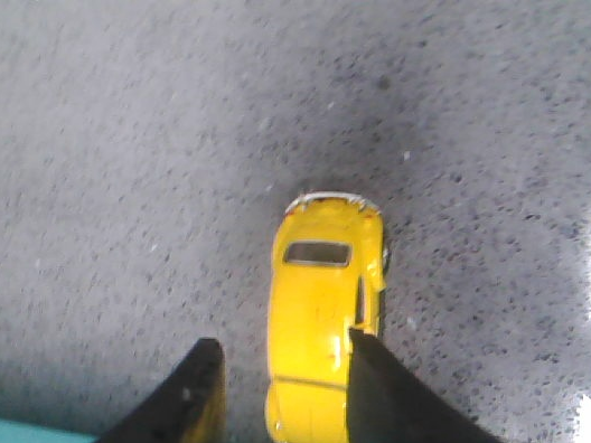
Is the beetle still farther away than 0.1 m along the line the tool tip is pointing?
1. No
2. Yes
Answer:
1.
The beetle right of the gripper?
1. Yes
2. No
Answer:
1.
